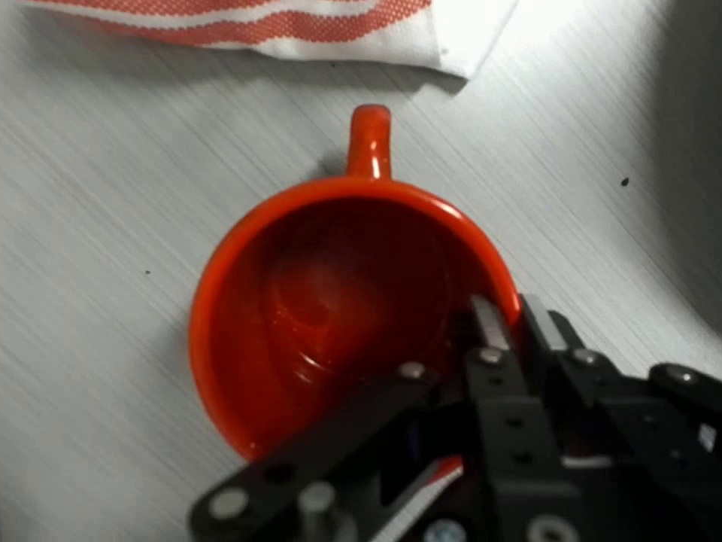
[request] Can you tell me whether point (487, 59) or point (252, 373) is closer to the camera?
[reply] Point (252, 373)
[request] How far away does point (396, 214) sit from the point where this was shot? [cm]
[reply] 20.5 cm
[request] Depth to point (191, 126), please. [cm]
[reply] 22.8 cm
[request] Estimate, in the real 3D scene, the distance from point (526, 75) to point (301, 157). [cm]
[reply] 10.0 cm
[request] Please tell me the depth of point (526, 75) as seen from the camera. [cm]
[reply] 22.6 cm
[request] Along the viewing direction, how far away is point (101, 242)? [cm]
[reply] 23.2 cm
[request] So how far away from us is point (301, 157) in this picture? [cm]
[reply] 22.9 cm
